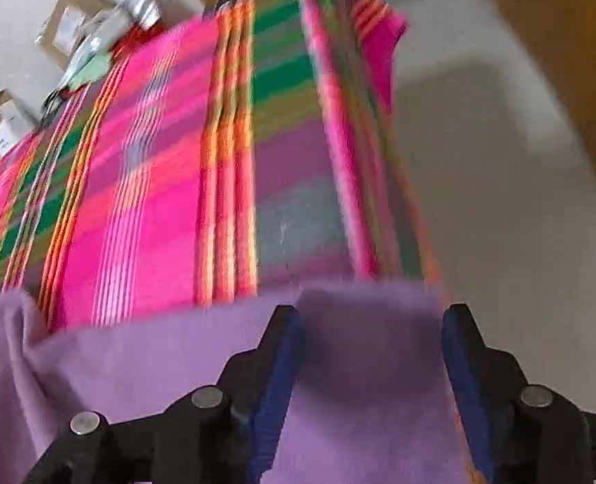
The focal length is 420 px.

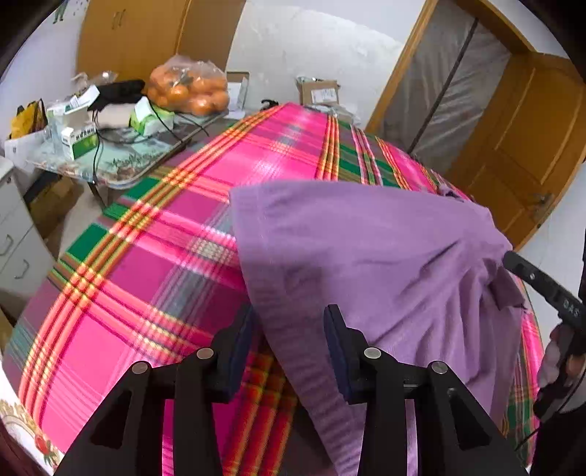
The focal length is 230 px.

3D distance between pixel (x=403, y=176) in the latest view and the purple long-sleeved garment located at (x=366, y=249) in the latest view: 30.4 cm
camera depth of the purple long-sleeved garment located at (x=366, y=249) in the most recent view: 18.4 cm
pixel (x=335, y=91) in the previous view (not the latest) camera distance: 18.8 cm
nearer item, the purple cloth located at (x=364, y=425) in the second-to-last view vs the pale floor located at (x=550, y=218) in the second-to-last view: the purple cloth
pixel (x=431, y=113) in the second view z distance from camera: 119.5 cm
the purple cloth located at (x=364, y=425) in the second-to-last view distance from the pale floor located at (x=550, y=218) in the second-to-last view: 85.3 cm
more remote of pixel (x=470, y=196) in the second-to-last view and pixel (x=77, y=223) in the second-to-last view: pixel (x=470, y=196) in the second-to-last view
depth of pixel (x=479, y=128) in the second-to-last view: 97.8 cm
